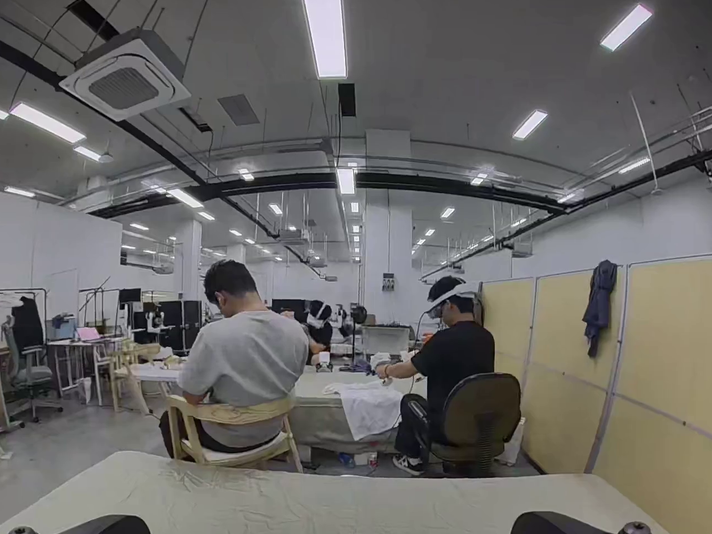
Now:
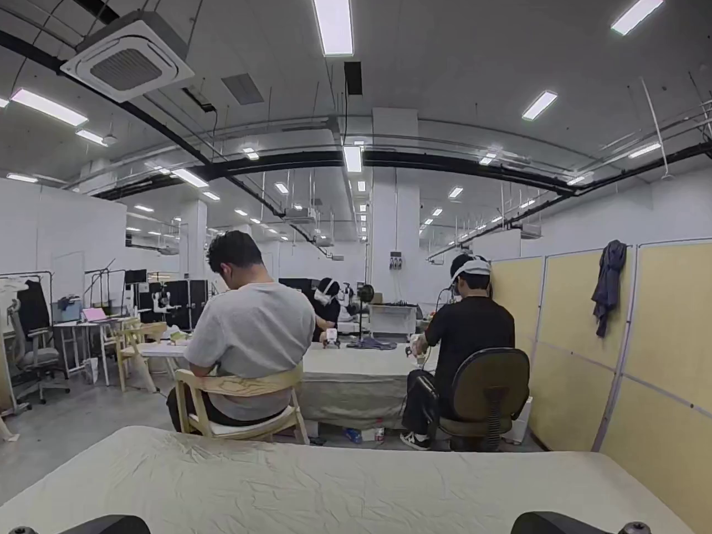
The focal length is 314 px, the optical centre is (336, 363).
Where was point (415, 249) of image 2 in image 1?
[408, 269]
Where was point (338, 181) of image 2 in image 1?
[331, 202]
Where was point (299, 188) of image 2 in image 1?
[293, 209]
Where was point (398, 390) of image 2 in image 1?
[391, 414]
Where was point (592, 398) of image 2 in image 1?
[585, 418]
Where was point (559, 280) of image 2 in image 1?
[550, 301]
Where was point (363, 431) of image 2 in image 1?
[356, 455]
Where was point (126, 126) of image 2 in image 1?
[123, 144]
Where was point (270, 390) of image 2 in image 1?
[262, 418]
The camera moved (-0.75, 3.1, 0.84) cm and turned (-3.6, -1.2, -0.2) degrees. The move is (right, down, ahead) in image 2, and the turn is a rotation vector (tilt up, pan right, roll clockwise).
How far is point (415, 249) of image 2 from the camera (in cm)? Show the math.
In image 1: (408, 269)
Lens distortion: too large to triangulate
Estimated depth: about 616.8 cm
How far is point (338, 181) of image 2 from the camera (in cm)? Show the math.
In image 1: (331, 202)
Lens distortion: too large to triangulate
Estimated depth: about 726.3 cm
